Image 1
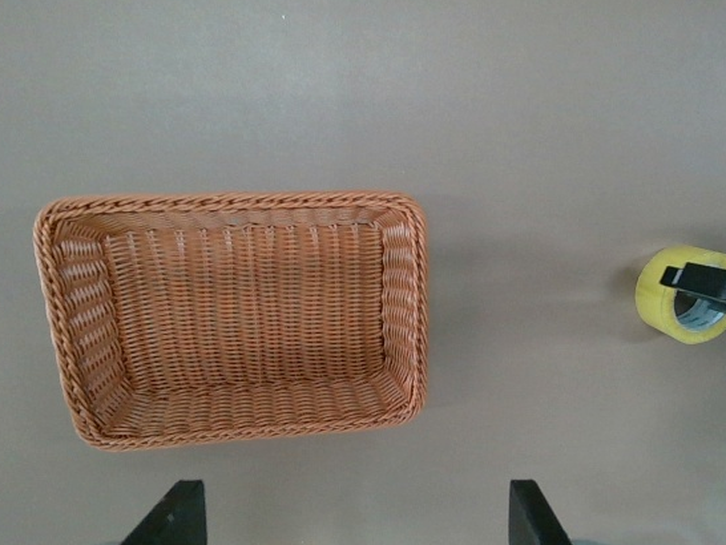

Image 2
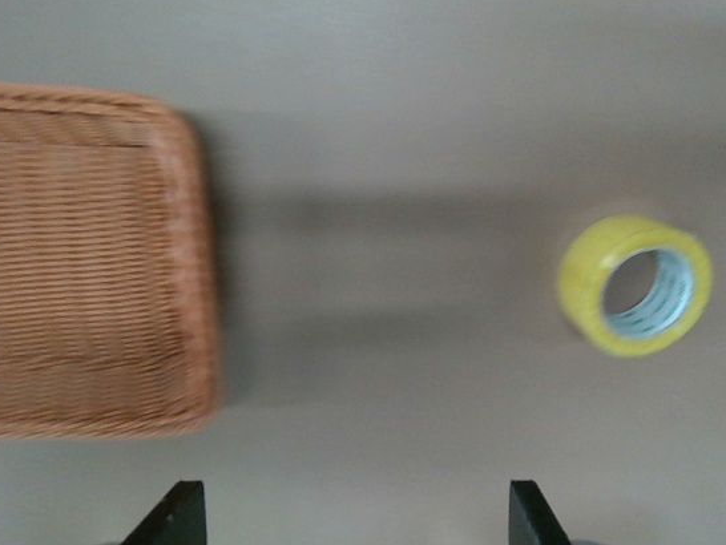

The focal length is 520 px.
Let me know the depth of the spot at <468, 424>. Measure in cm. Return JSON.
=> {"value_cm": 47.1}
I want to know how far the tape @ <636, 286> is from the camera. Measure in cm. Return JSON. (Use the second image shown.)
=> {"value_cm": 43.8}
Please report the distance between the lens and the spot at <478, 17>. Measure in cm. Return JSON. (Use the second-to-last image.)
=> {"value_cm": 50.9}
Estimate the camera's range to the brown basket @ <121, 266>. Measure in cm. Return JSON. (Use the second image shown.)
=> {"value_cm": 40.3}
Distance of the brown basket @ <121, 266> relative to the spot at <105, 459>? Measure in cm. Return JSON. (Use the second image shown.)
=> {"value_cm": 18.5}
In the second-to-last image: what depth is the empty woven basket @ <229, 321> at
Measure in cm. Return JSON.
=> {"value_cm": 54.5}
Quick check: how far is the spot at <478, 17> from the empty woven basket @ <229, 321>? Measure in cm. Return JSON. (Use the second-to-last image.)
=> {"value_cm": 39.4}
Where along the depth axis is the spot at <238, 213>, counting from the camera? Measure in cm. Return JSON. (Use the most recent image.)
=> {"value_cm": 39.4}
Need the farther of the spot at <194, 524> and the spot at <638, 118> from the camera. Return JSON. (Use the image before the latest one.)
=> {"value": "spot at <638, 118>"}
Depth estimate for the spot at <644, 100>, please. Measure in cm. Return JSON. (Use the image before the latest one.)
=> {"value_cm": 54.8}
